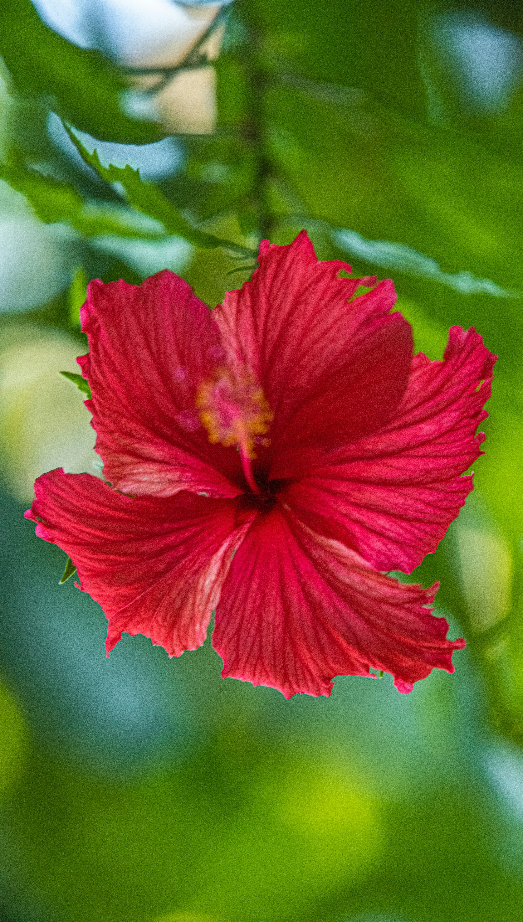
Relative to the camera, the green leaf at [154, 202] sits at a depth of 251 mm.
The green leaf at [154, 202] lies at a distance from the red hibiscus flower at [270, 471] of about 83 mm.
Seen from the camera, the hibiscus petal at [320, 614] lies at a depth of 213 mm.
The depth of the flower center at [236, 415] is 208 mm.
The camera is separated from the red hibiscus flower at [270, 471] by 224 mm.
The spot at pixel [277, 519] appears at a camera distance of 218 mm.
